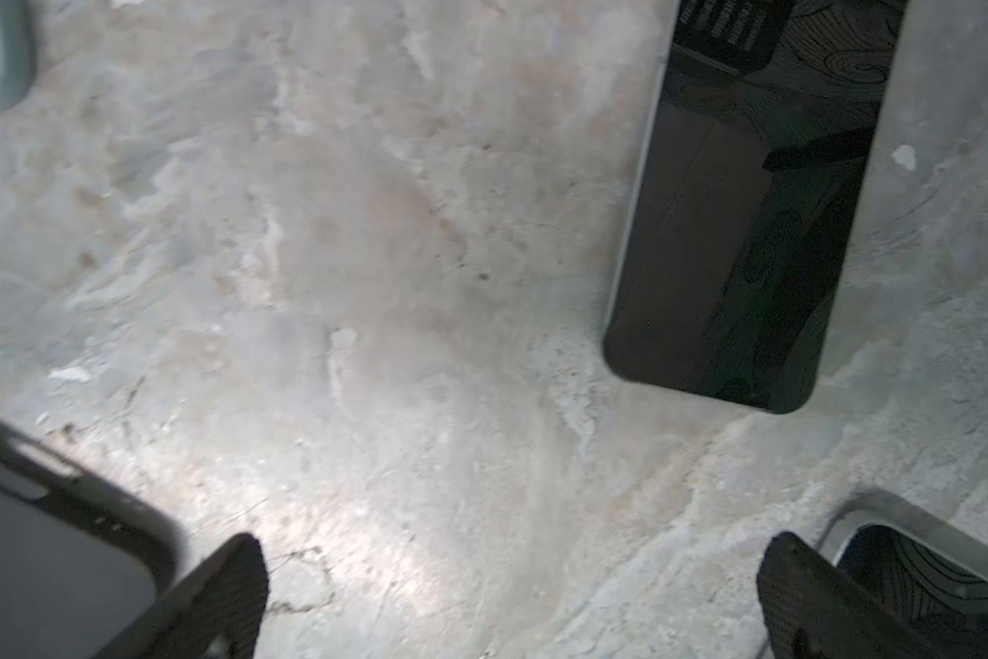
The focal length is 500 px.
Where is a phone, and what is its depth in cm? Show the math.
Position in the image: (770, 146)
Opposite edges: (652, 118), (864, 170)
Size in the image = sqrt((864 - 652)**2 + (170 - 118)**2) = 218 px
Actual size ~ 6.8 cm
Depth = focal length * actual size / size in the image = 500 * 6.8 / 218 = 15.6 cm
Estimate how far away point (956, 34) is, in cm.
16.4
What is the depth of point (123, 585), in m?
0.151
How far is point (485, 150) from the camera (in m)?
0.157
